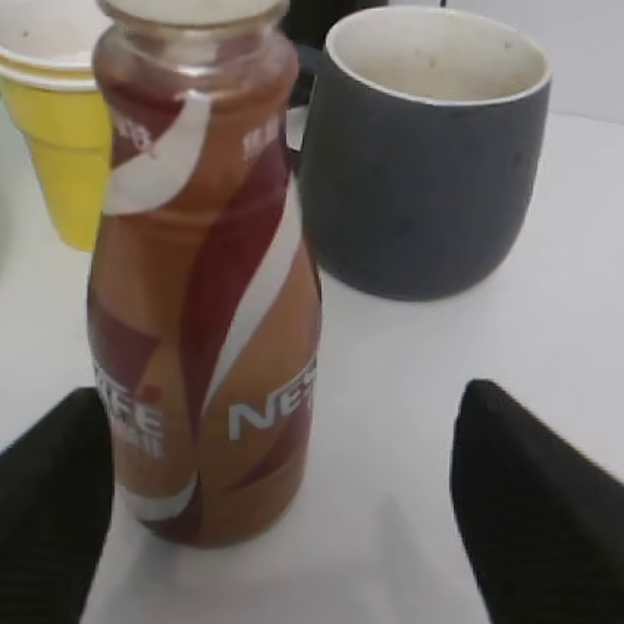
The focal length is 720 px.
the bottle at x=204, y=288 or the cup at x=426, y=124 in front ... the bottle
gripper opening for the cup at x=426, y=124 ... 8 cm
